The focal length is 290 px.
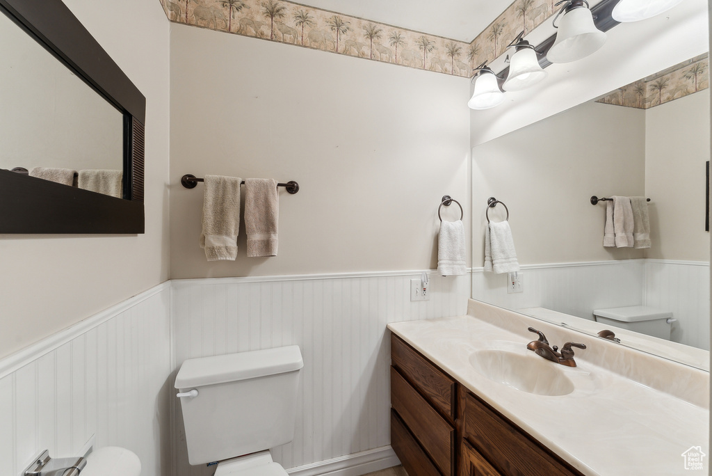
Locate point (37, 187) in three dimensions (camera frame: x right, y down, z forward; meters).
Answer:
(-0.54, -0.09, 0.50)

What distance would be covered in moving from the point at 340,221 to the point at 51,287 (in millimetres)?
1096

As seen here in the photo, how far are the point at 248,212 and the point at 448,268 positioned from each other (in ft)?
3.51

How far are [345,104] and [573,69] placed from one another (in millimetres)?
1008

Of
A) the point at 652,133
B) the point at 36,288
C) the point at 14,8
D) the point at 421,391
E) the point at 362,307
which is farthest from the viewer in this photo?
the point at 362,307

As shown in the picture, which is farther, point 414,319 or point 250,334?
point 414,319

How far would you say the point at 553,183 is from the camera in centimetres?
137

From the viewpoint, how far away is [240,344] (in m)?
1.38

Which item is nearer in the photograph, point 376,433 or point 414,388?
point 414,388

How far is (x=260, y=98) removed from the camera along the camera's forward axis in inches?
55.7

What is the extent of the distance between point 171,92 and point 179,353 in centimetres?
116

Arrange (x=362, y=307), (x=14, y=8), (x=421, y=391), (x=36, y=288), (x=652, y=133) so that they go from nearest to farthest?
(x=14, y=8), (x=36, y=288), (x=652, y=133), (x=421, y=391), (x=362, y=307)

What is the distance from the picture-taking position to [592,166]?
1173 millimetres

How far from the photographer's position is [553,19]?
1.24 metres

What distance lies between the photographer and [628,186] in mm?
1051

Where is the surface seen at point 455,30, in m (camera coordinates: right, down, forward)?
(0.56, -1.16, 1.66)

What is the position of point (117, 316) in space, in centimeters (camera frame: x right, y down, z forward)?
(-66, 22, 82)

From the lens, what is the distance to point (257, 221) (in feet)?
4.31

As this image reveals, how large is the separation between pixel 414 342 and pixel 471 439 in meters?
0.43

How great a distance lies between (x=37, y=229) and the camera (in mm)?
510

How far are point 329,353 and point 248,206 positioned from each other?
84 cm

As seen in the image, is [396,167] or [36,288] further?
[396,167]

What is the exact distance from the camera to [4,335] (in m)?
0.47
